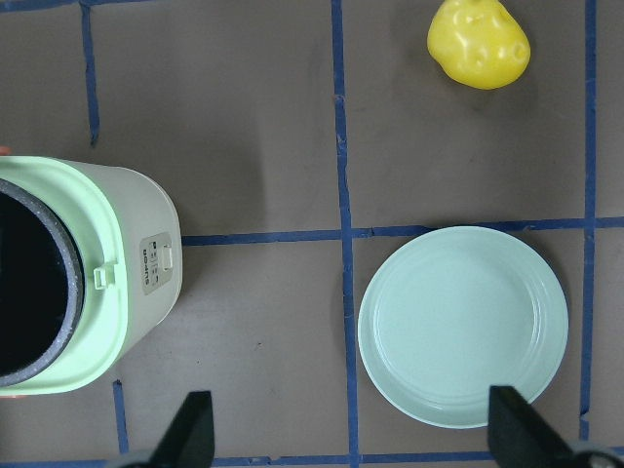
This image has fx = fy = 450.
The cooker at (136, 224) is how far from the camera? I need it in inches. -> 13.0 inches.
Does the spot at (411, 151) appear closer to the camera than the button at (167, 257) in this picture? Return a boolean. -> False
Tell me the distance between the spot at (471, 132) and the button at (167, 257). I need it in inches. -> 12.1 inches.
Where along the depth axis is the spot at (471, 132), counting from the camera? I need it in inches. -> 17.3 inches.
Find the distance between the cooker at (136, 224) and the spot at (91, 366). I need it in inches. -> 4.0 inches.
